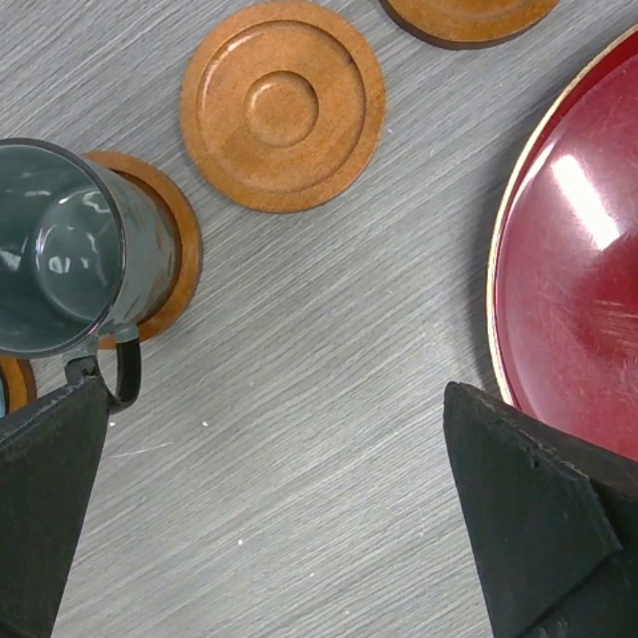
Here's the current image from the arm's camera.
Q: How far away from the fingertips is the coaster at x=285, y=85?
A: approx. 21.1 centimetres
